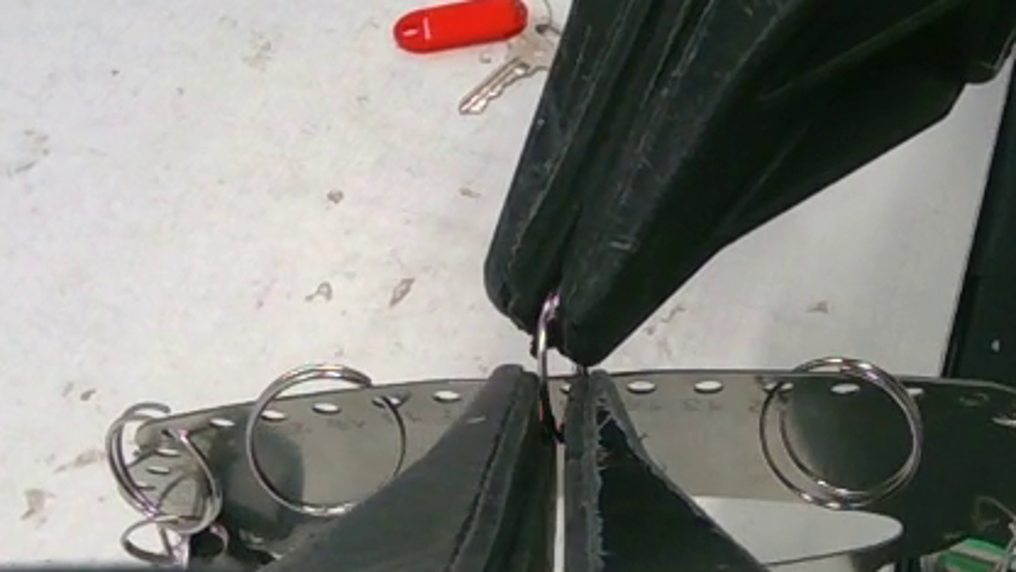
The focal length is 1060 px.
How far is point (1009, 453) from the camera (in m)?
0.161
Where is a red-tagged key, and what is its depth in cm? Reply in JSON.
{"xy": [487, 20], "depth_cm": 38.4}
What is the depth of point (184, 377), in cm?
30.1
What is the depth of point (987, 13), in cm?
15.1
